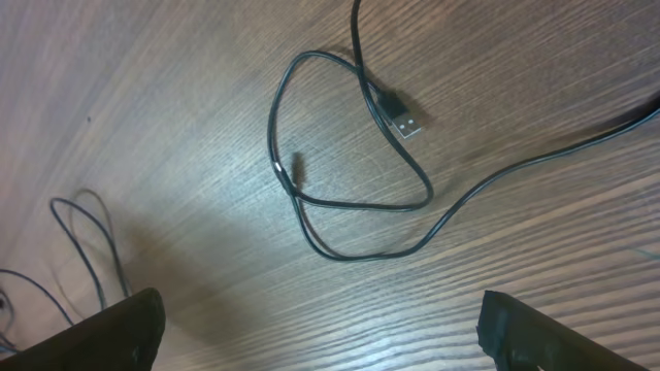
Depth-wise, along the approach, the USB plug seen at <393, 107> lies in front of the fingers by 125 millimetres.
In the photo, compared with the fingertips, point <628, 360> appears lower.
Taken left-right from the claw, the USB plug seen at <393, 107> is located 38 millimetres right.
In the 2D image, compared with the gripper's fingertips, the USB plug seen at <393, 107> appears higher.
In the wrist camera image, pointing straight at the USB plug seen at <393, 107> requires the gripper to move up.
